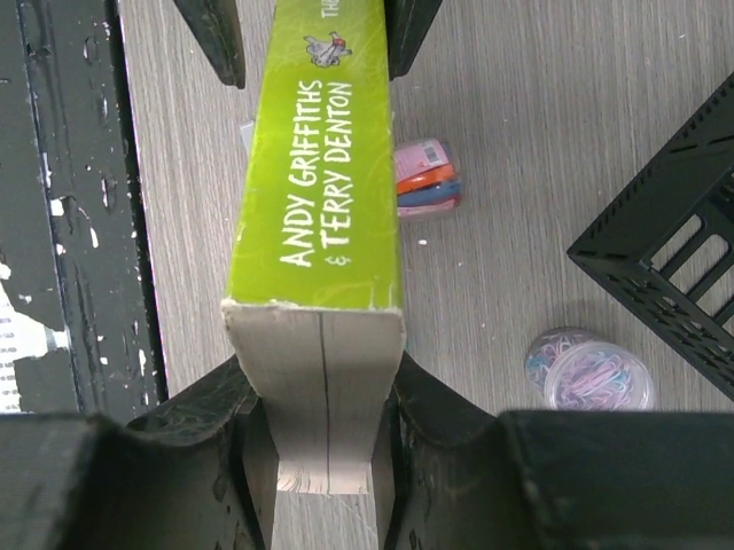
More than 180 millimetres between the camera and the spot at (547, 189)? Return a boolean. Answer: true
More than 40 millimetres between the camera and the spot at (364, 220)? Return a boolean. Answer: true
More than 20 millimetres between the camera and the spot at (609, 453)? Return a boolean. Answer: true
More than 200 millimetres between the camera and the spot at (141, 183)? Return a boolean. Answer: true
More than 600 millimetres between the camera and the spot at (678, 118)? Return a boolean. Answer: false
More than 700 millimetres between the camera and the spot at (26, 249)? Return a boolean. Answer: false
